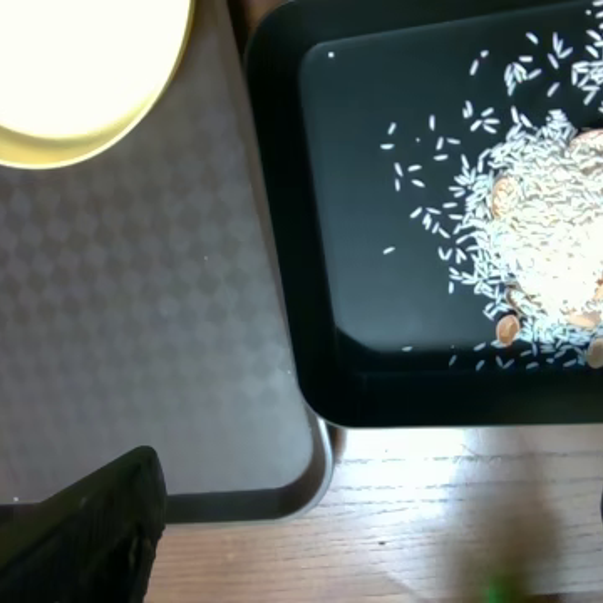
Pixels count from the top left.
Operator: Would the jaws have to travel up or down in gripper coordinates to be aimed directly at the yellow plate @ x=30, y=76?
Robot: Up.
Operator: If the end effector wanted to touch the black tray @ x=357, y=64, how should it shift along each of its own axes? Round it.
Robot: 0.01 metres to the left / 0.07 metres up / 0.20 metres forward.
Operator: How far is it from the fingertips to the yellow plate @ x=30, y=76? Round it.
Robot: 0.30 metres.
